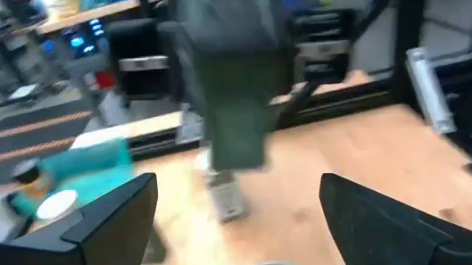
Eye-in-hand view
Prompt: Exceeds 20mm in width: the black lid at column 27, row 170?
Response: Yes

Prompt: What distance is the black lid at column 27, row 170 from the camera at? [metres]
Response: 0.468m

